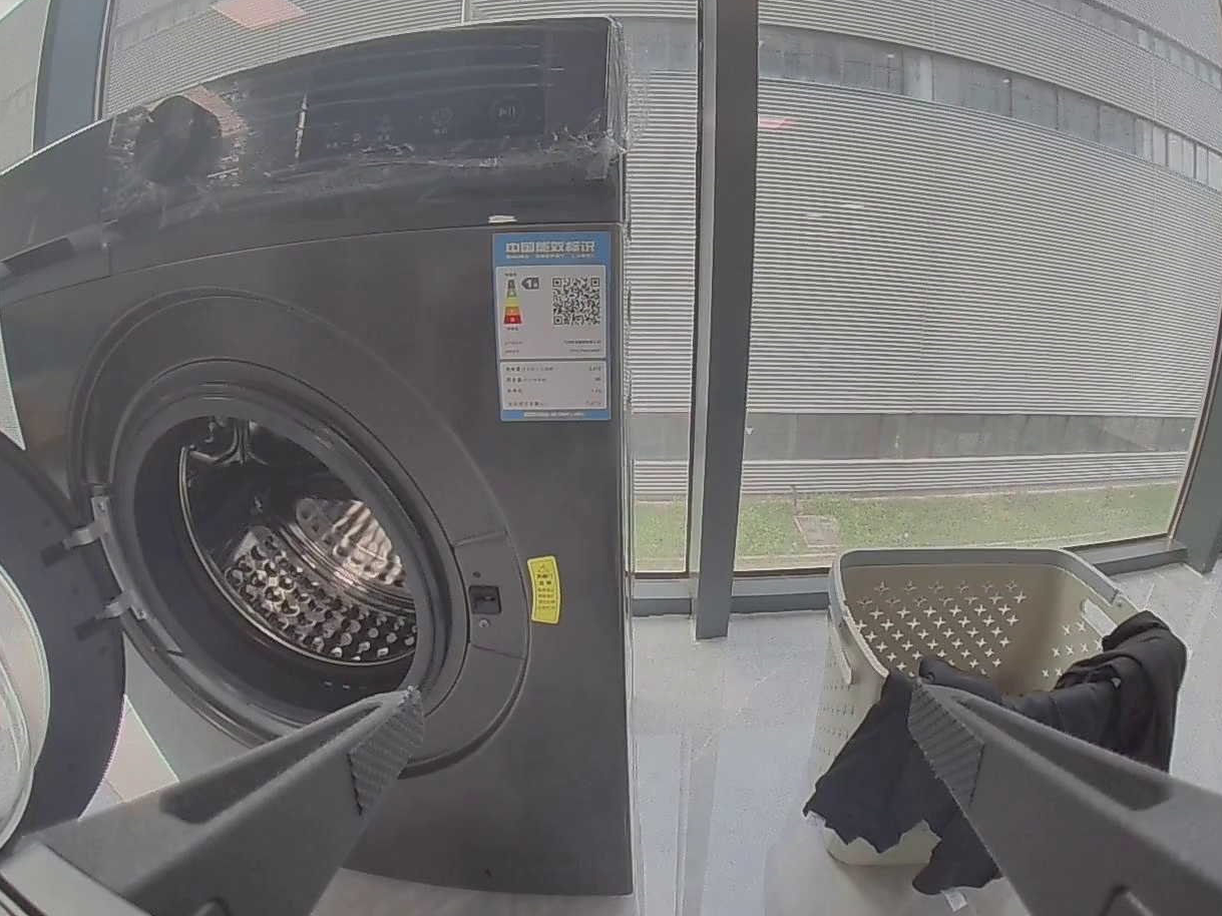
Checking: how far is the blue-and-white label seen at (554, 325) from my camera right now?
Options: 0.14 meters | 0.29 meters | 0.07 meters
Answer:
0.29 meters
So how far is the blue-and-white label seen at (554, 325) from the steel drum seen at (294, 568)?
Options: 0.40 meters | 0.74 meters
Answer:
0.40 meters
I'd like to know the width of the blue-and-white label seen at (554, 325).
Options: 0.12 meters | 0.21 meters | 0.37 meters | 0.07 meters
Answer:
0.07 meters
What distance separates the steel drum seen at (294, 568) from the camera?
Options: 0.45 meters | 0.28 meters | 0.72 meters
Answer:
0.45 meters
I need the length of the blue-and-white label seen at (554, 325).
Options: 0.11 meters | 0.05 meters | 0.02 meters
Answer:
0.11 meters
